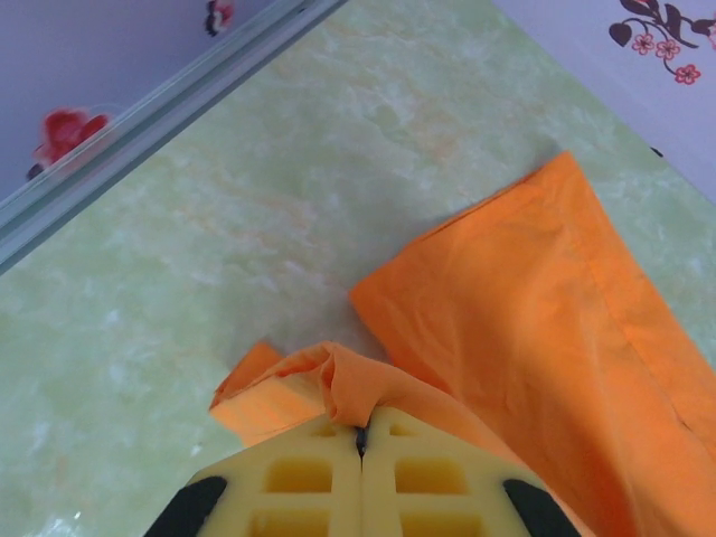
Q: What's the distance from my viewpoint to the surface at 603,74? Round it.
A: Approx. 47 centimetres
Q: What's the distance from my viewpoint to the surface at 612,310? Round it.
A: Approx. 41 centimetres
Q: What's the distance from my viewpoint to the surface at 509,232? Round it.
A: Approx. 40 centimetres
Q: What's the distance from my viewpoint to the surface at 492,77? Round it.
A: Approx. 46 centimetres
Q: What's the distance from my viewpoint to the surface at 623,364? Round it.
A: Approx. 40 centimetres
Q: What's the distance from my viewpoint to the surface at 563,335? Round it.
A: Approx. 38 centimetres
